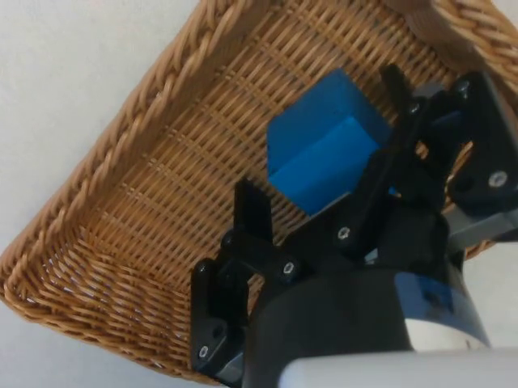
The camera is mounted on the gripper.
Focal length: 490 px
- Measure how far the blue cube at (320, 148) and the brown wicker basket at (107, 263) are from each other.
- around 19.4 cm
